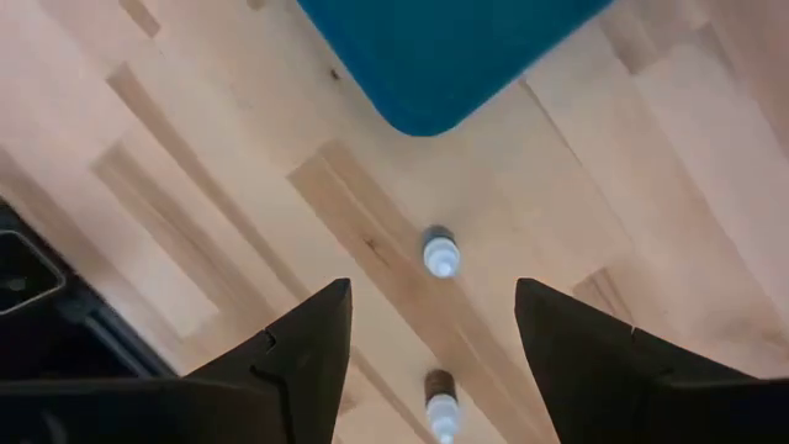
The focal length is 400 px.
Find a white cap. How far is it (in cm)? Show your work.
Location: (441, 253)
Opposite edges: (441, 237), (441, 278)
Size in pixels = 278 - 237 = 41 px
Actual size ≈ 2.1 cm
Distance = focal length × actual size / size in pixels = 400 × 2.1 / 41 = 20.5 cm
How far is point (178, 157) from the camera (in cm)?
22.9
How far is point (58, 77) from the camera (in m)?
0.220
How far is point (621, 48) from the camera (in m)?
0.203
